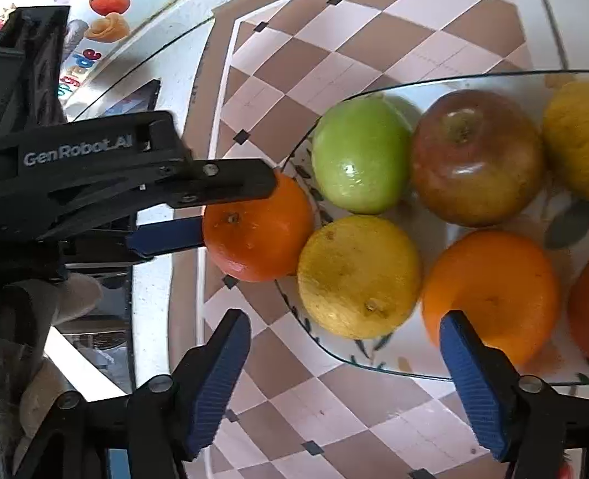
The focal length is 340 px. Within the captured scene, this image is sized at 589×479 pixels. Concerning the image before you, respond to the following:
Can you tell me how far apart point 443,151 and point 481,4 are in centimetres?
14.8

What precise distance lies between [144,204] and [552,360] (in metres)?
0.191

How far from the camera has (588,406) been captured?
5.4 cm

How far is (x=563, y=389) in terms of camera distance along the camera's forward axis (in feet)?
0.424

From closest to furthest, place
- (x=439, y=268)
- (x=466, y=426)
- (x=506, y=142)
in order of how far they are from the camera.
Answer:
(x=506, y=142), (x=439, y=268), (x=466, y=426)

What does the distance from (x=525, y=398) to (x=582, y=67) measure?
0.194m

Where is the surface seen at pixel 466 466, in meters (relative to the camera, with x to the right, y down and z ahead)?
(0.098, 0.141, 0.155)

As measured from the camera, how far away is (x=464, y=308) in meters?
0.118

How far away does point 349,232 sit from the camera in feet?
0.486

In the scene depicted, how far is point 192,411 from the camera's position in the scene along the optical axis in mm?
73

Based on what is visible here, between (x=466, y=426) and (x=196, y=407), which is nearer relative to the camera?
(x=196, y=407)

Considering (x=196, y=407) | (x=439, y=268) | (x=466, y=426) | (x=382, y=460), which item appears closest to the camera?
(x=196, y=407)

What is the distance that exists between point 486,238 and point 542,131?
57 millimetres

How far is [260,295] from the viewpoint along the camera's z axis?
252 mm

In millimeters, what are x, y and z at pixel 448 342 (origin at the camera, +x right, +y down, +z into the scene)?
(50, 35, 102)

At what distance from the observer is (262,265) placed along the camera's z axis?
17.0 cm

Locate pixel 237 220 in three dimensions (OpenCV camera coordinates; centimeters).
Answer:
(-2.8, -0.9, 16.5)

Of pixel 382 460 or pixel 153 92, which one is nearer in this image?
pixel 382 460

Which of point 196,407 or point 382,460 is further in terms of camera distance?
point 382,460

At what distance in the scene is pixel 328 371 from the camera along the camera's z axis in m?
0.215

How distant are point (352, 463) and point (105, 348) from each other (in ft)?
1.200

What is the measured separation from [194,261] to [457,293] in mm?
235

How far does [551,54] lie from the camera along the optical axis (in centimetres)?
14.1
